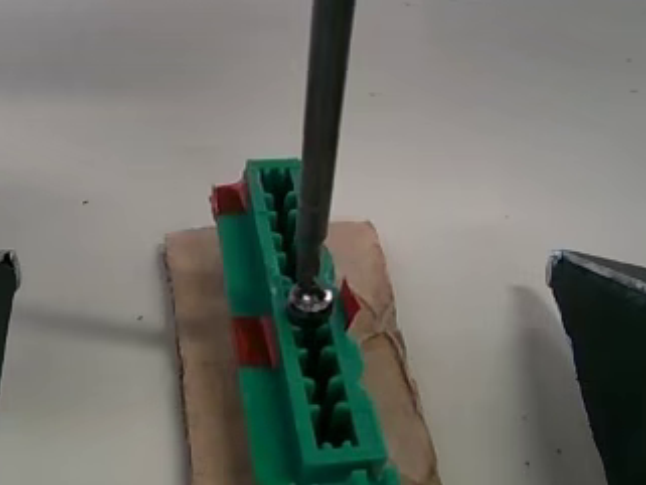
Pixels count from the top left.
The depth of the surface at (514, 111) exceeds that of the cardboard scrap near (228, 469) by 5.2 centimeters.
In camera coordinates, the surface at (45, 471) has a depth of 9.0 centimeters.
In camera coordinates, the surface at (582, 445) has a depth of 10.0 centimeters.
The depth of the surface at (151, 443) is 9.4 centimeters.
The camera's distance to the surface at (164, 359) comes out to 10.2 centimeters.
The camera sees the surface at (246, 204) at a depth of 9.9 centimeters.
